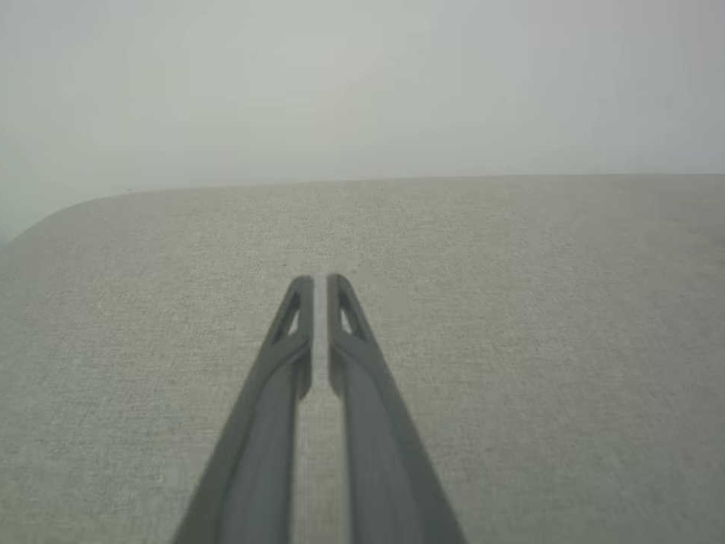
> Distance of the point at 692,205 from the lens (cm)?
39.9
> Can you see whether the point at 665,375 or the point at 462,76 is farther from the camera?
point at 462,76
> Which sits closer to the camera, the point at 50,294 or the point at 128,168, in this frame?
point at 50,294
